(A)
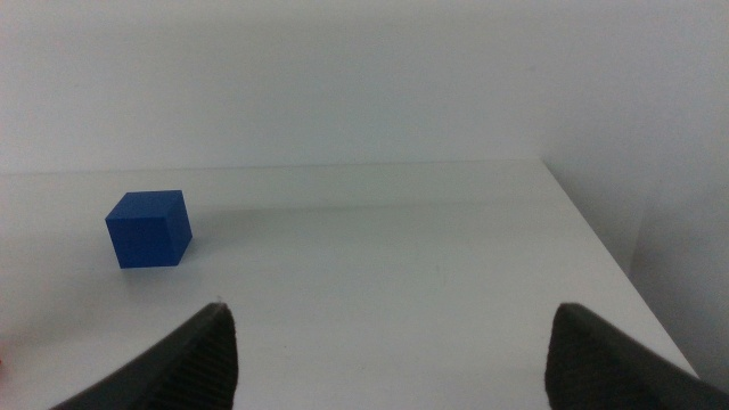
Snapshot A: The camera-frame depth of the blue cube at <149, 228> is 43.8 cm.
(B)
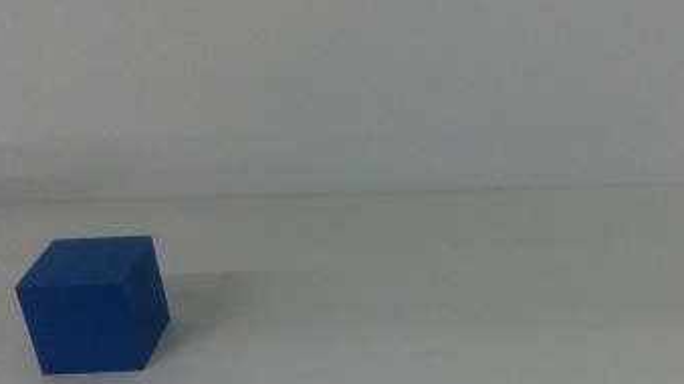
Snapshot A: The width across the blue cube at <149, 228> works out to 6.8 cm.
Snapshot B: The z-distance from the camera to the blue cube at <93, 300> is 43.3 cm.
